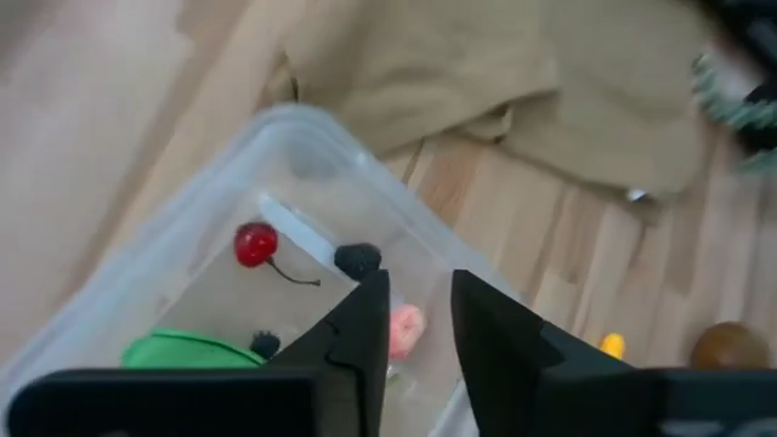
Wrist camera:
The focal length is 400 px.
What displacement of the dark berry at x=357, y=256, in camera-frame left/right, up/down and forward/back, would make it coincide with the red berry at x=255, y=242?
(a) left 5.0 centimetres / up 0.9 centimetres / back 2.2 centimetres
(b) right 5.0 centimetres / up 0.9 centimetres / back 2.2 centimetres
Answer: a
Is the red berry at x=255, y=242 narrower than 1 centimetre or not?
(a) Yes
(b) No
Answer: b
